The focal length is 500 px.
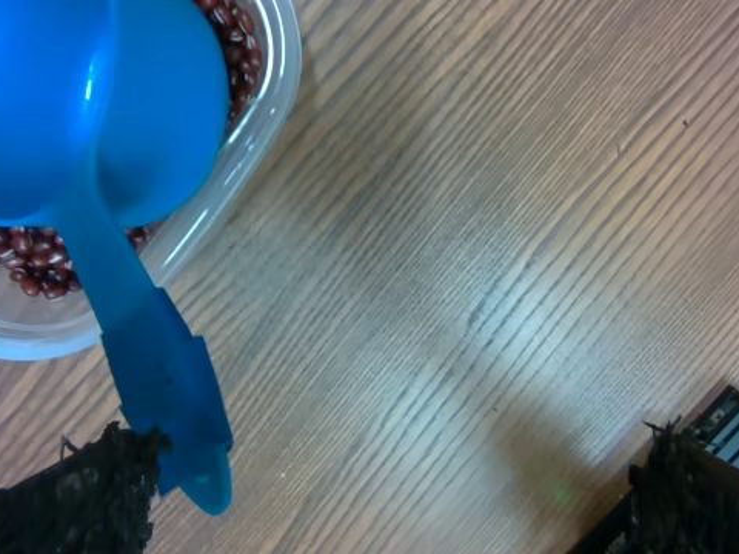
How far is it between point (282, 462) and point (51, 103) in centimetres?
22.3

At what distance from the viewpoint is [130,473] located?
0.089 metres

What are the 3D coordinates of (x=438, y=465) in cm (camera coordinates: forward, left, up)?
(31.4, -4.4, -12.0)

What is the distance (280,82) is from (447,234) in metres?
0.130

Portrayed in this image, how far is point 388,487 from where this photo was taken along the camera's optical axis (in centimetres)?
31.2

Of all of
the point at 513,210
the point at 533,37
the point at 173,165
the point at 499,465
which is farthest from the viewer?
the point at 499,465

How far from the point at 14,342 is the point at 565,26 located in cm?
26.8

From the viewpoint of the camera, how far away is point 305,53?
0.738 feet

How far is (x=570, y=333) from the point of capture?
0.983ft

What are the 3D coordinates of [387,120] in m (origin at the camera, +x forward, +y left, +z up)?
(0.240, -0.009, 0.075)

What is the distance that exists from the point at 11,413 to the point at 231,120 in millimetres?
191

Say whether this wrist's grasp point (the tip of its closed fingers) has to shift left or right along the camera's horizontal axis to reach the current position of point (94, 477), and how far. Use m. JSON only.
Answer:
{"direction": "left", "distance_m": 0.048}

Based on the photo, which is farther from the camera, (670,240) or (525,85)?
(670,240)

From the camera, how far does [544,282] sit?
285 millimetres

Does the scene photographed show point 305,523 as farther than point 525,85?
Yes

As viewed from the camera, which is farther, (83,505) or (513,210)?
(513,210)

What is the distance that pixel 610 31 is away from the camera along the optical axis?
245 mm

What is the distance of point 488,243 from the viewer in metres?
0.270

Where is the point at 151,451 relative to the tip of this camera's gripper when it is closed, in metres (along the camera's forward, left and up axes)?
(0.001, 0.047, 0.002)

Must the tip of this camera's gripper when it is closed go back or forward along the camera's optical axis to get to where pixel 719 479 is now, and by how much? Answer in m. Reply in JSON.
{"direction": "back", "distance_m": 0.023}

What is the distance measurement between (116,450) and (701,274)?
33.6cm

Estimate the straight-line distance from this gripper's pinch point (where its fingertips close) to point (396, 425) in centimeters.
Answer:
21.1

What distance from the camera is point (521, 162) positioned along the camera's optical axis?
0.259 meters

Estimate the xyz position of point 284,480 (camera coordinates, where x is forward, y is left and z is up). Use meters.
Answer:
(0.297, 0.049, -0.120)

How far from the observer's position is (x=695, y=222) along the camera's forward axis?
290 mm

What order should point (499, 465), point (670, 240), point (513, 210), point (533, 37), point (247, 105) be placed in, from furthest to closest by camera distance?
point (499, 465) → point (670, 240) → point (513, 210) → point (533, 37) → point (247, 105)

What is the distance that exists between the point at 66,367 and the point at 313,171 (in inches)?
6.01
